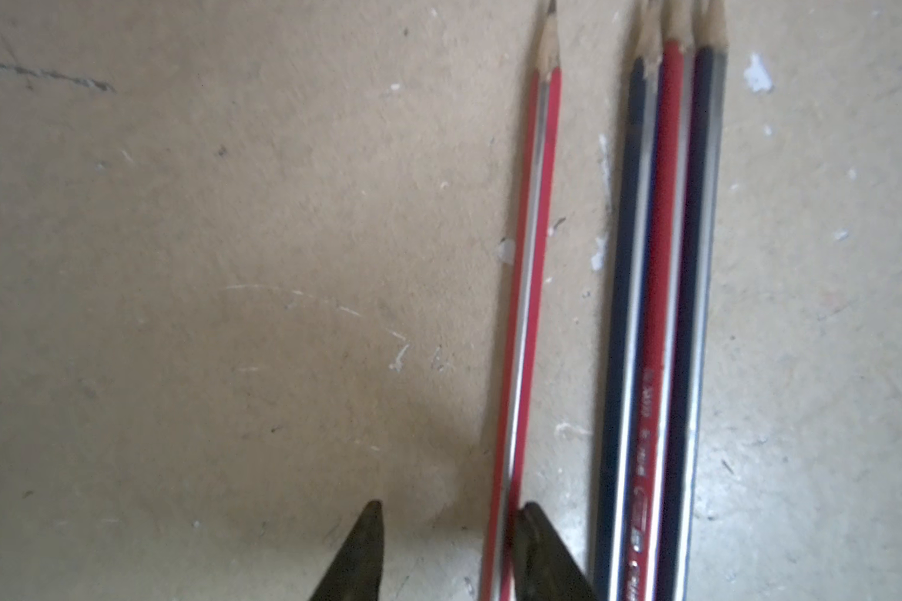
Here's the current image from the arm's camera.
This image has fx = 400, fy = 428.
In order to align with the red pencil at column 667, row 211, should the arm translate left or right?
Right, I think.

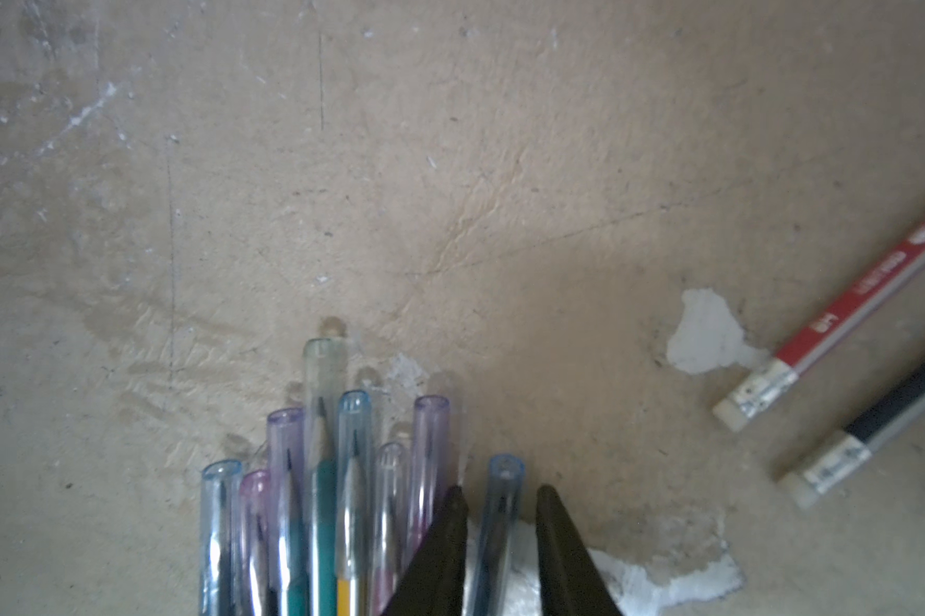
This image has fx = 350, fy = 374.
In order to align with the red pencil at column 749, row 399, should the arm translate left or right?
Right, I think.

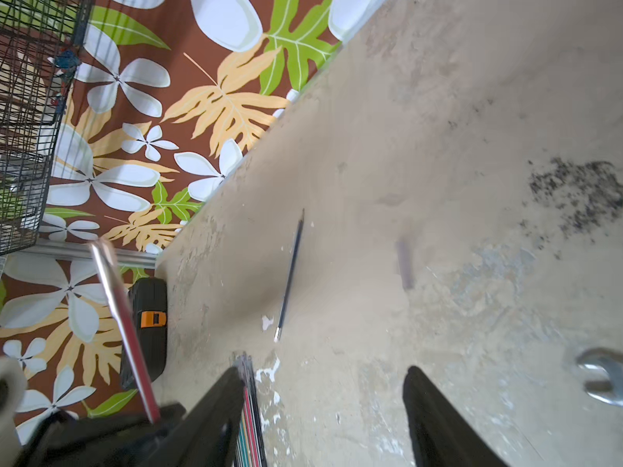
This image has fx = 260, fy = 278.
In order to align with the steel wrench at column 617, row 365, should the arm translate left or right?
Right, I think.

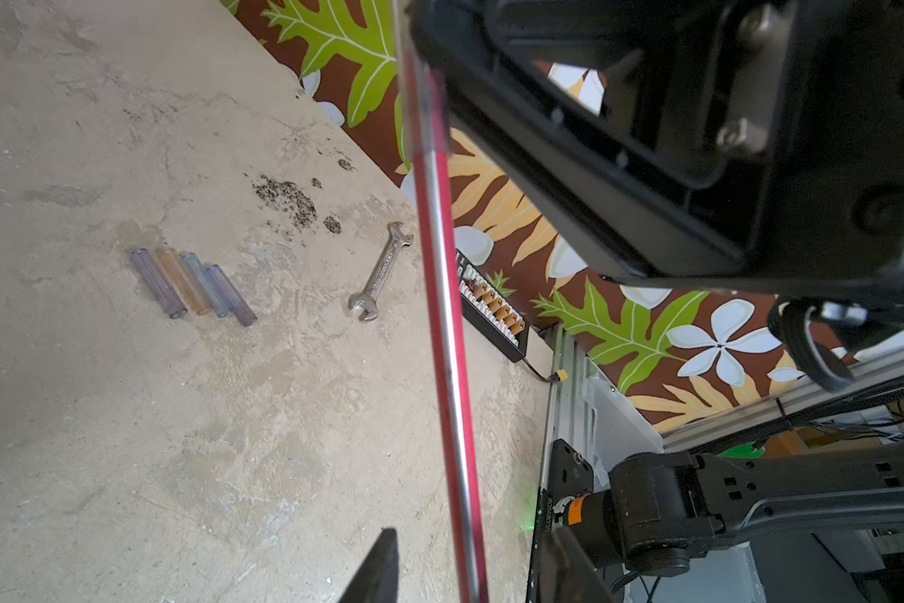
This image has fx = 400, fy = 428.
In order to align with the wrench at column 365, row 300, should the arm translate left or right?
Left, I think.

